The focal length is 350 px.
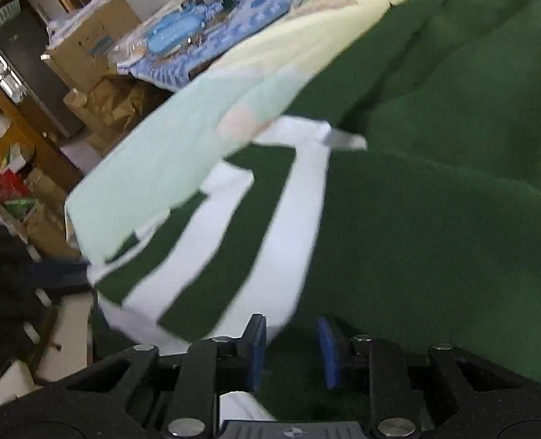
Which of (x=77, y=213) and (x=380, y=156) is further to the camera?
(x=77, y=213)

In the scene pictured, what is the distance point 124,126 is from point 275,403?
1.415m

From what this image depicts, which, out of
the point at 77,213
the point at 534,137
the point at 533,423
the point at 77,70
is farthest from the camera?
the point at 77,70

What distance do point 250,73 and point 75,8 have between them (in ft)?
5.870

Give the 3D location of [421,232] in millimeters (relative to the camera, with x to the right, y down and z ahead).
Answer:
(71, 6, 157)

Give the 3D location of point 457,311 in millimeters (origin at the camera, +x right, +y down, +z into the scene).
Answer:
(77, 38, 129)

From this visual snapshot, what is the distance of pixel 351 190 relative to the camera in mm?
189

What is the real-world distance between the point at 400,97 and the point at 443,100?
1.30 inches

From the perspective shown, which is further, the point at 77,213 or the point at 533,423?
the point at 77,213

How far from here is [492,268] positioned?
0.131 m

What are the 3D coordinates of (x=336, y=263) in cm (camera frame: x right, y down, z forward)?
(3.3, 2.2, 17.4)

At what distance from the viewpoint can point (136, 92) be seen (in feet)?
4.230

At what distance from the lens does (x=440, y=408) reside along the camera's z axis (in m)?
0.061

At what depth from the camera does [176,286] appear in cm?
20.6

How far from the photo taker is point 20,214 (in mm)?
1724

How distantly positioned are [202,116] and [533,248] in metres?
0.353

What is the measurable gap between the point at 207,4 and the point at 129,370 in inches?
38.32

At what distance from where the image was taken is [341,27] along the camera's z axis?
0.406 metres

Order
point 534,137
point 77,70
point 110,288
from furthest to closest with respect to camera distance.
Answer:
point 77,70, point 110,288, point 534,137

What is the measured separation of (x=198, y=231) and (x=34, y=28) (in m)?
4.028

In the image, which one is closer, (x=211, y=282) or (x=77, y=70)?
(x=211, y=282)

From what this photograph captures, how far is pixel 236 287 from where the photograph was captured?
19.1 centimetres

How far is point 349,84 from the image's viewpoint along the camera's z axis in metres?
0.251
